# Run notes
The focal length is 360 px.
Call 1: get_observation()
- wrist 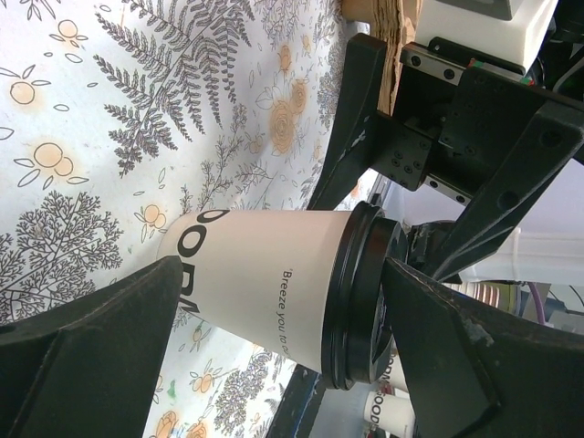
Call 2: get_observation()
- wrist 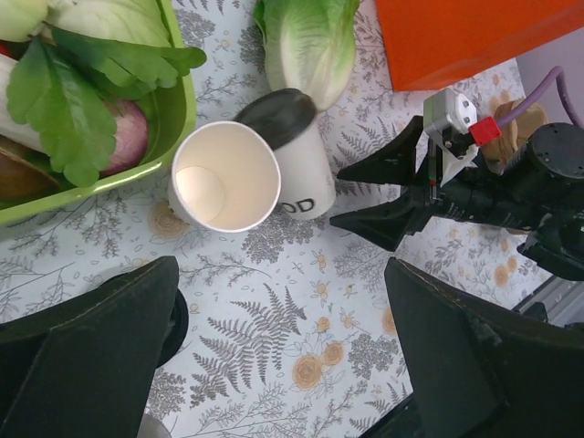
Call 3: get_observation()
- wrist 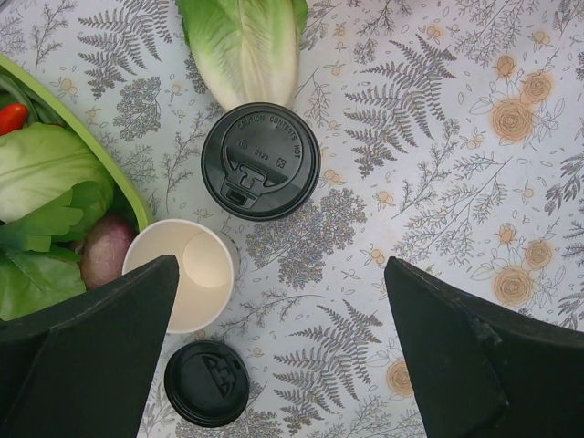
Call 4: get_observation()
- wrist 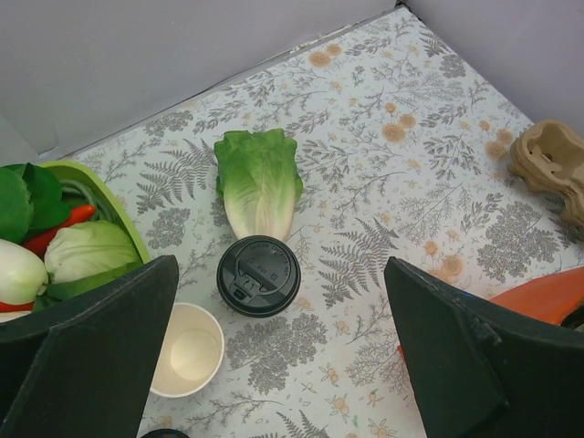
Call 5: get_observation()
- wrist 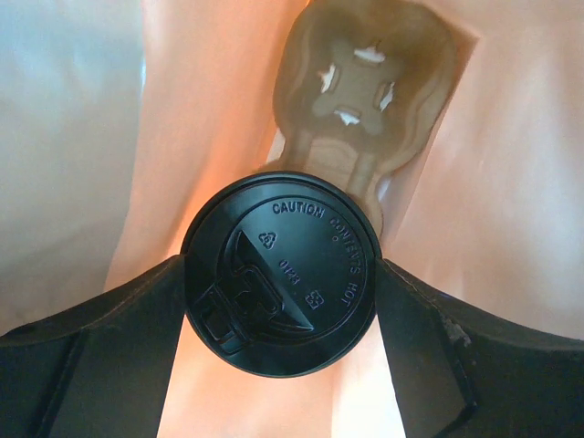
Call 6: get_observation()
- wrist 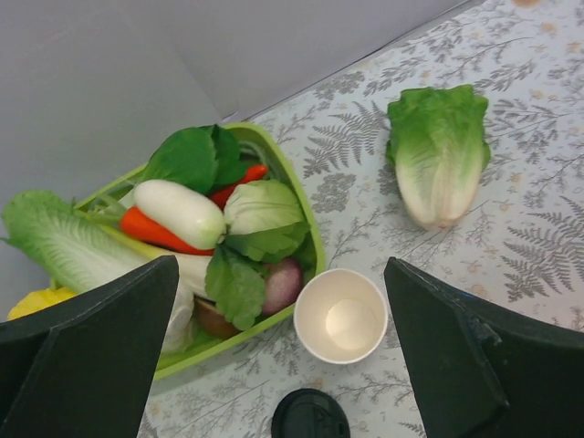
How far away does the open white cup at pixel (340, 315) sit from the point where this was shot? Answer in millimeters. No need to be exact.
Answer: ~394 mm
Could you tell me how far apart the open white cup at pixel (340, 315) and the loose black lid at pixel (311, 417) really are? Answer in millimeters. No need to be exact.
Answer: ~125 mm
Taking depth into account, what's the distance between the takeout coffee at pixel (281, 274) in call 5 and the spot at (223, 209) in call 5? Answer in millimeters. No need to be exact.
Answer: ~35 mm
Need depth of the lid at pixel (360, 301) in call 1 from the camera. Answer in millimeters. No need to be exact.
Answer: ~141 mm
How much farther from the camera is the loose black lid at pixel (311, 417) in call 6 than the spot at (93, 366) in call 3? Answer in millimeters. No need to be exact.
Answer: 320 mm
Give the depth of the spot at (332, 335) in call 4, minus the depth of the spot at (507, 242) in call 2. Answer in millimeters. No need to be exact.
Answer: -161 mm
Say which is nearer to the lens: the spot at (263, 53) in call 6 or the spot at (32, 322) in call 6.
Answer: the spot at (32, 322) in call 6
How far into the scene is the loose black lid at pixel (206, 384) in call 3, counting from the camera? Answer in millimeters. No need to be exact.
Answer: ~378 mm
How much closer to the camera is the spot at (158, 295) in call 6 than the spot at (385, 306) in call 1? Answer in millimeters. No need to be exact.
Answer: 35 mm
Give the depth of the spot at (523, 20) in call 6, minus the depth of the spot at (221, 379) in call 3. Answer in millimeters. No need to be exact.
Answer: 144 mm
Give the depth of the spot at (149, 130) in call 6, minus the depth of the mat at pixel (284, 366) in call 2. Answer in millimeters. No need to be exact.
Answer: 152 mm
